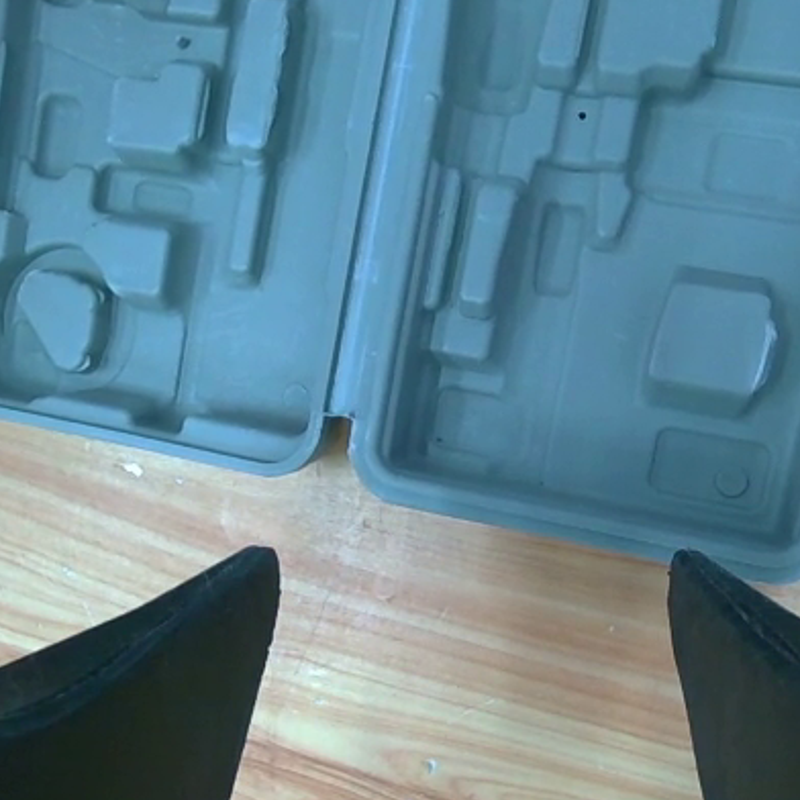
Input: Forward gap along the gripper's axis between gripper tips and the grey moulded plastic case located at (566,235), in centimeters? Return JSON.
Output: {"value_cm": 9.9}
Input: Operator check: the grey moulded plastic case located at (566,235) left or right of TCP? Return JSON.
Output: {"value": "right"}
